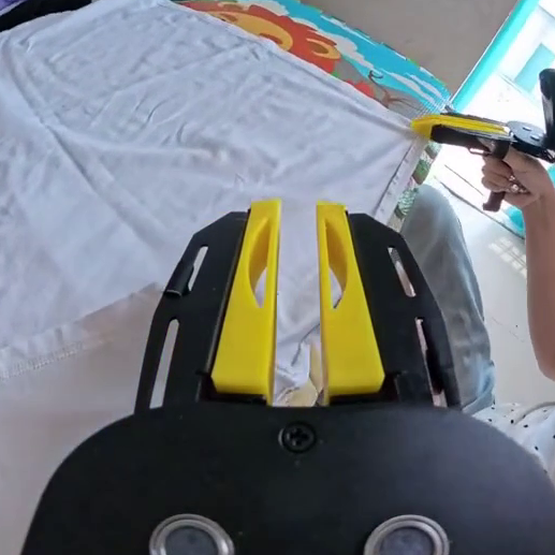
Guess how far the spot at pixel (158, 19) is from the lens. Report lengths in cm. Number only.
37.0
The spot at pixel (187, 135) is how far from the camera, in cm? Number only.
26.8
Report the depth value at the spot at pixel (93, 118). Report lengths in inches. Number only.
9.7
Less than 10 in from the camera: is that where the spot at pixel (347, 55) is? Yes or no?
no
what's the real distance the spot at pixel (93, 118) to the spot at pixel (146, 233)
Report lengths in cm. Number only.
15.3
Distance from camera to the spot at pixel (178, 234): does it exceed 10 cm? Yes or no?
yes
